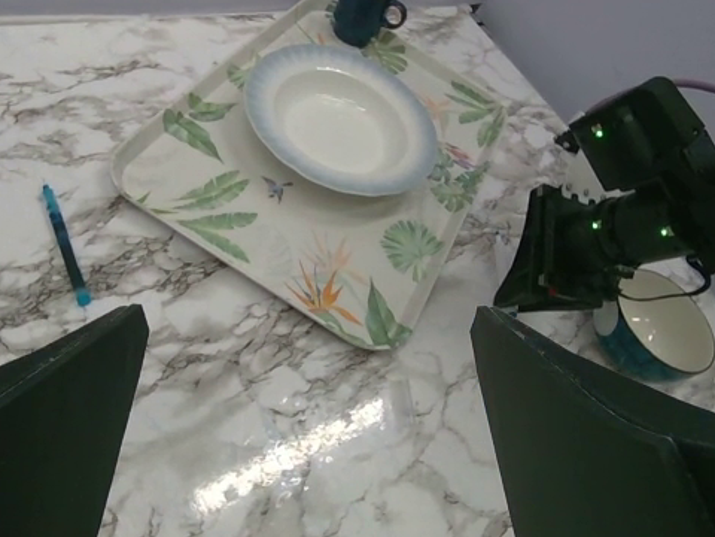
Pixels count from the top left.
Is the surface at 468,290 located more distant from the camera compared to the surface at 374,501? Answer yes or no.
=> yes
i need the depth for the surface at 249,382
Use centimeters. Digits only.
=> 45.3
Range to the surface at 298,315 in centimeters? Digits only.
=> 50.2
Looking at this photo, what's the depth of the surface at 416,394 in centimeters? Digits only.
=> 50.3
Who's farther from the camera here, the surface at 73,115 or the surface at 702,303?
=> surface at 702,303
